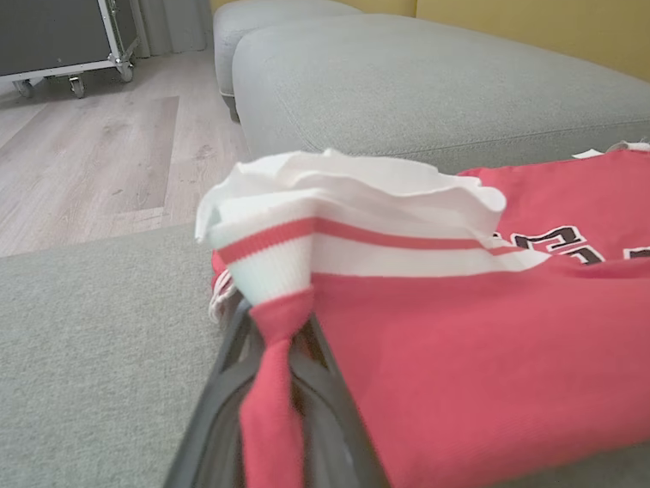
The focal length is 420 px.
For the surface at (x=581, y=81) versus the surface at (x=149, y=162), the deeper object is the surface at (x=149, y=162).
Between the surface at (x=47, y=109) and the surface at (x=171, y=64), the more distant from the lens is the surface at (x=171, y=64).
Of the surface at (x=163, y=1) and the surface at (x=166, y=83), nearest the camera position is the surface at (x=166, y=83).
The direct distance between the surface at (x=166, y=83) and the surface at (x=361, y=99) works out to seven feet.
